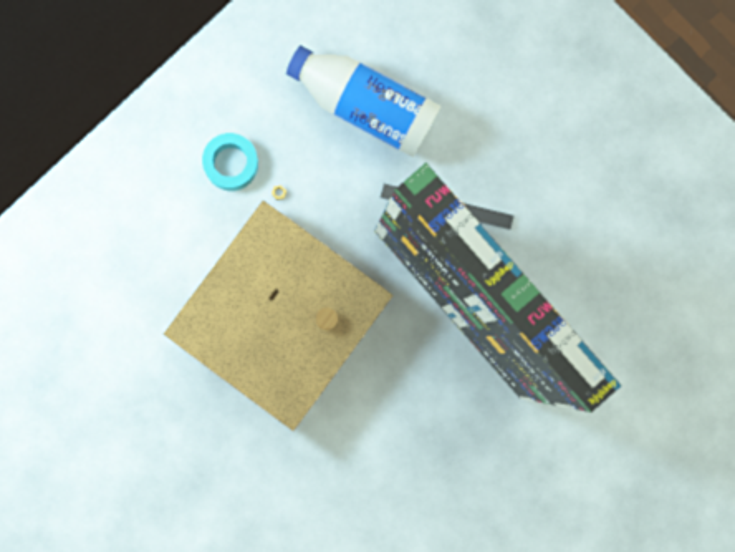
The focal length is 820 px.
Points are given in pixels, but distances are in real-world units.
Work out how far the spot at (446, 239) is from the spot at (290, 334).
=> Approximately 19.9cm
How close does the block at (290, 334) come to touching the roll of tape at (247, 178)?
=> Approximately 2.8cm
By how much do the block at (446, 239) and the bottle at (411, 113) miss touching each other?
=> Approximately 4.8cm
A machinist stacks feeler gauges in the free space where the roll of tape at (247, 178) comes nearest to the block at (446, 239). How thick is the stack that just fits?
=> Approximately 12.4cm
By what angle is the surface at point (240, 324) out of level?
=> Approximately 0°
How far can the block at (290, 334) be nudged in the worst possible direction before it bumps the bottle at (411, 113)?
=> Approximately 10.5cm
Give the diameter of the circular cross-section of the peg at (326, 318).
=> Approximately 1.9cm
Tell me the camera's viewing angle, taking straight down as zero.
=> Approximately 7°
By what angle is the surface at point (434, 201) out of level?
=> Approximately 0°
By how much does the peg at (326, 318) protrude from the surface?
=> Approximately 1.2cm
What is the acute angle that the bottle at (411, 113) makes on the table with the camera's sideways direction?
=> Approximately 28°
